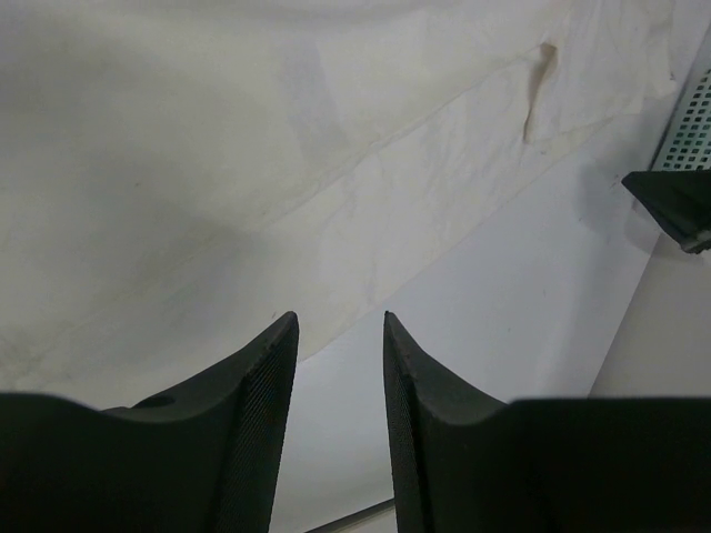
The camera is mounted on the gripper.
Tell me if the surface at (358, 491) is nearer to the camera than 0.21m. no
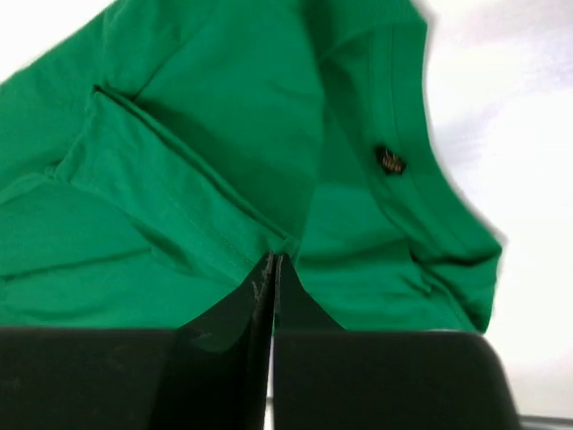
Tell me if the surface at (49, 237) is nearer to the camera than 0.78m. yes
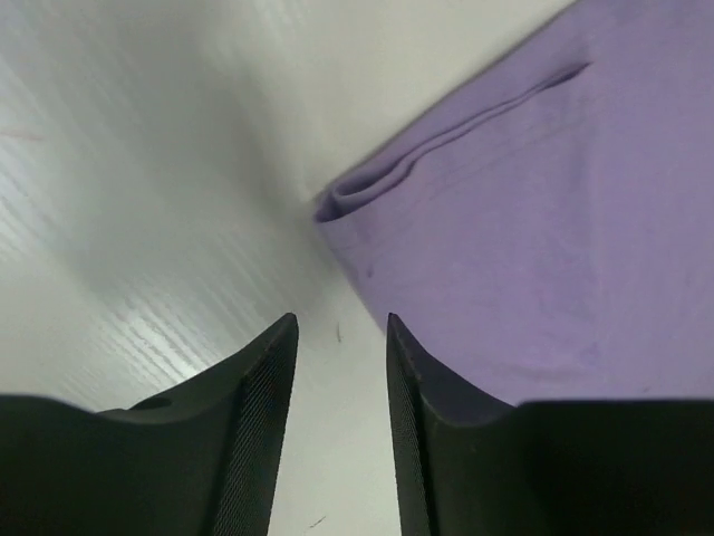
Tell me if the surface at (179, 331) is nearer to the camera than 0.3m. yes
